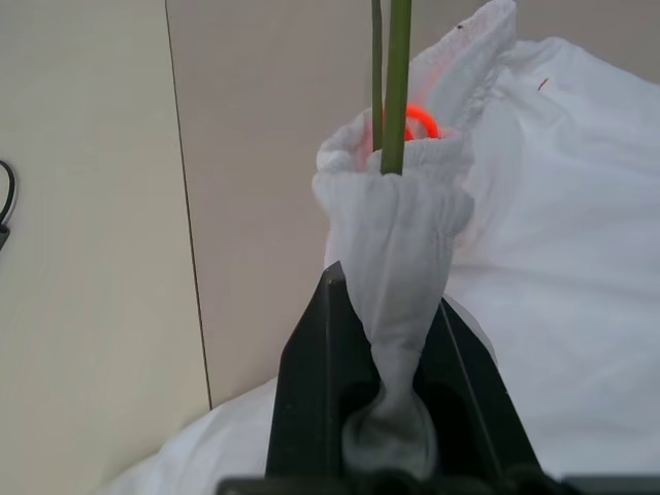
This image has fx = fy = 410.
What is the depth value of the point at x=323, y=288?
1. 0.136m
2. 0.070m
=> 2. 0.070m
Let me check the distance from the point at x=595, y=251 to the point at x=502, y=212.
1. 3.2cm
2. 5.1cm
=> 2. 5.1cm
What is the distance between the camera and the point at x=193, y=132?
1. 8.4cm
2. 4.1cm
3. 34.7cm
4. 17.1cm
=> 3. 34.7cm
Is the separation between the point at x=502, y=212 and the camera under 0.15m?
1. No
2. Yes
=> 1. No
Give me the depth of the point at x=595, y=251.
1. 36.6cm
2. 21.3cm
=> 2. 21.3cm
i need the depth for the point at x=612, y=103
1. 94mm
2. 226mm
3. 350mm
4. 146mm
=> 2. 226mm
